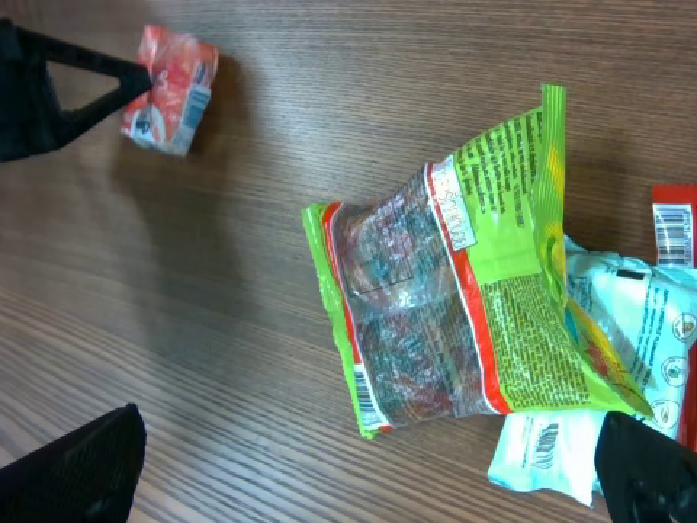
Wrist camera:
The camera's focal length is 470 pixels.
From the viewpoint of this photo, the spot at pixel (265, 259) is 12.1 in away.
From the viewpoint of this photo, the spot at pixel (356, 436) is 11.1 in away.
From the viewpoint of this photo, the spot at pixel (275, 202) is 12.0 in away.
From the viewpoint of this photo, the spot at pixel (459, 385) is 8.8 in away.
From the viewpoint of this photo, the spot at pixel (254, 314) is 12.2 in away.
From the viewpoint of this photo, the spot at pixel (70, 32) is 15.1 in away.
